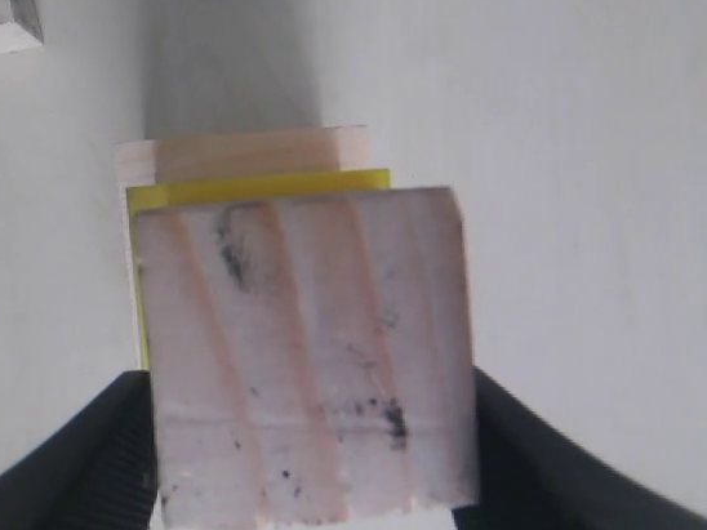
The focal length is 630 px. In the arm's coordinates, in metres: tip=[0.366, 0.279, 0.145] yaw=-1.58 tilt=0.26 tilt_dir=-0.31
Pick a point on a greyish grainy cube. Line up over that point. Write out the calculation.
Greyish grainy cube: at (307, 360)
Spot straight below the gripper: (301, 417)
Offset right in the image: about -0.001 m
Offset up in the image: about 0.016 m
Image right, in the arm's axes = (cos(yaw), sin(yaw)) = (cos(-1.58), sin(-1.58)) = (-0.009, -1.000)
Image up, in the arm's axes = (-sin(yaw), cos(yaw)) = (1.000, -0.009)
Move = offset right * image right + offset up * image up = -0.001 * (-0.009, -1.000) + 0.016 * (1.000, -0.009) = (0.016, 0.001) m
New position = tip + move = (0.366, 0.279) + (0.016, 0.001) = (0.382, 0.280) m
Length of the move = sqrt(0.016^2 + 0.001^2) = 0.016 m
Already lined up (within 0.02 m)? 0.016 < 0.02, so yes
